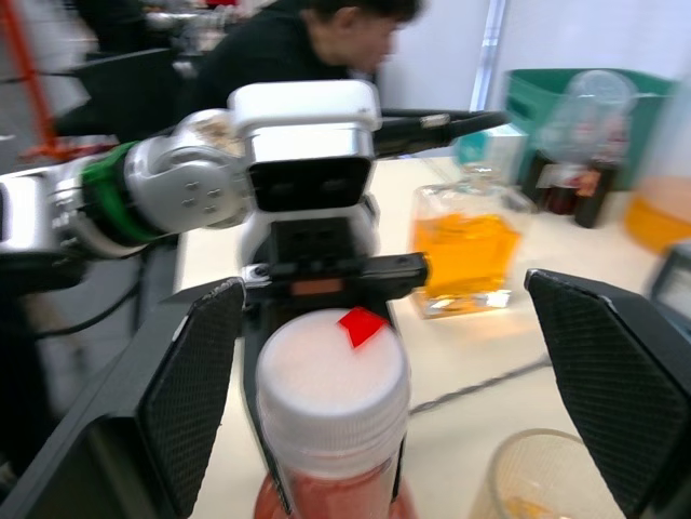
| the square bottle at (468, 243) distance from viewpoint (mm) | 363 |
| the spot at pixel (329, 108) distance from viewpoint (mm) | 129 |
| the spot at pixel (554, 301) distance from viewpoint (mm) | 90 |
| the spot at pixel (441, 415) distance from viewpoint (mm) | 313 |
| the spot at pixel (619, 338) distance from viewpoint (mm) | 69 |
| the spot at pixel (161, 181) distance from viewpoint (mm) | 218 |
